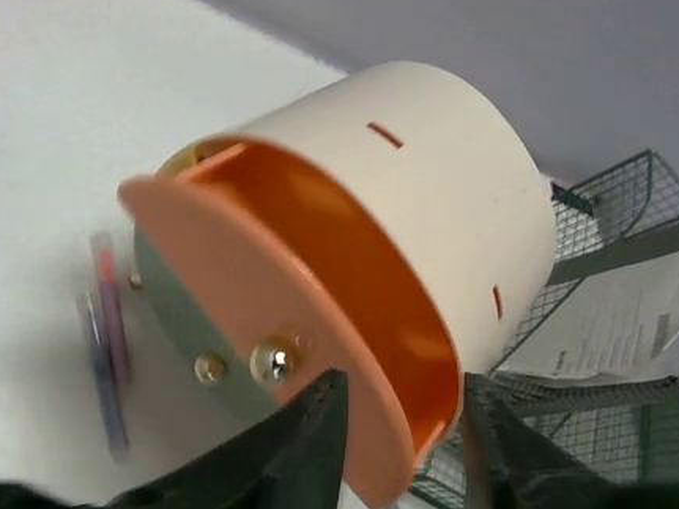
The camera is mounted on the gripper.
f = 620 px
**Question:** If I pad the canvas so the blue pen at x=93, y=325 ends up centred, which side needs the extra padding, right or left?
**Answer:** Left.

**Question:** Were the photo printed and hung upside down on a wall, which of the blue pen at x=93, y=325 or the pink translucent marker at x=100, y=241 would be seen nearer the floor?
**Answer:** The pink translucent marker.

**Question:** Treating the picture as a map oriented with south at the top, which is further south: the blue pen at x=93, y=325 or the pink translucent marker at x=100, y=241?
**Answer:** The pink translucent marker.

